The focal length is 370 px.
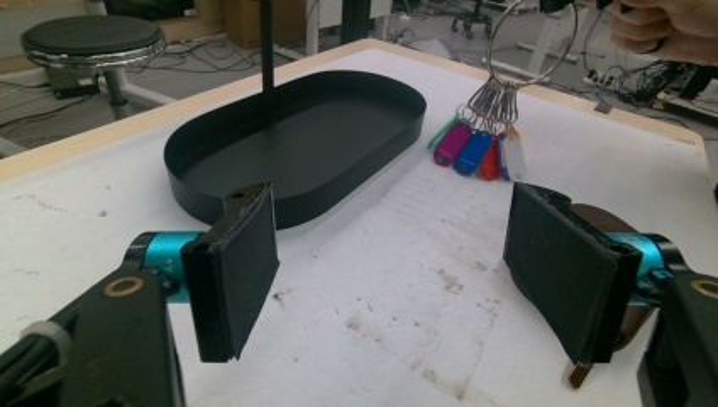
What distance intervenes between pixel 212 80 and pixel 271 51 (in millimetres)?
1877

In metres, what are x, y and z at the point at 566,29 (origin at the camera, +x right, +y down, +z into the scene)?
(1.474, -1.237, 2.594)

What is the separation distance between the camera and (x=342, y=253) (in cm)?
26.6

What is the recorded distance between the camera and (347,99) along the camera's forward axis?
0.469 m

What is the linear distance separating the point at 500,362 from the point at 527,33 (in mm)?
3825

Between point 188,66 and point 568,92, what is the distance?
2402 mm

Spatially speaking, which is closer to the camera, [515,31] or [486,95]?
[486,95]

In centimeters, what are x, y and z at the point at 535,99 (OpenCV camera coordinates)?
(25.9, -15.3, 53.6)

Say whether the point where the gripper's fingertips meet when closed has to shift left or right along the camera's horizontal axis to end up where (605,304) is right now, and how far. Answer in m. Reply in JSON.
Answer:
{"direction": "right", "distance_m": 0.039}

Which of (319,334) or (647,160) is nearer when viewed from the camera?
(319,334)

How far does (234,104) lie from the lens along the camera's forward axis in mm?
366

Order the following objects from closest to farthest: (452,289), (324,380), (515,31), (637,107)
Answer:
(324,380) → (452,289) → (637,107) → (515,31)

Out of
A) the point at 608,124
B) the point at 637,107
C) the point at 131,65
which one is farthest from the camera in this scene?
the point at 637,107

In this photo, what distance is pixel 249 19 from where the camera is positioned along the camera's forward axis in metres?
2.353

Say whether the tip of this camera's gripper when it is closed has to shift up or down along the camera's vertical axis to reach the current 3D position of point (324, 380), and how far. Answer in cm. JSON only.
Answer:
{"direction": "down", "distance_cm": 8.6}

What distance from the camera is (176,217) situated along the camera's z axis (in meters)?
0.278

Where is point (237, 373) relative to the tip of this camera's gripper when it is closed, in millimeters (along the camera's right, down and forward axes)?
(-73, 82, 79)

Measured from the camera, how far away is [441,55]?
188.8cm

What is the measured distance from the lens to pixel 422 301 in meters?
0.240

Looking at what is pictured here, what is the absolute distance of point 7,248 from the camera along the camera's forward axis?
0.796 ft

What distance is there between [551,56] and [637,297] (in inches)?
131.19

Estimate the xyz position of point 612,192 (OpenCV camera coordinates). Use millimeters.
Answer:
(251, -11, 362)

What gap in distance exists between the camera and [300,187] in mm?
320

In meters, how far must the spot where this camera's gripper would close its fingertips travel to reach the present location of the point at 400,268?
0.152

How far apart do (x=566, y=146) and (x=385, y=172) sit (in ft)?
0.767

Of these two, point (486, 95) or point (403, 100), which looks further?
point (403, 100)
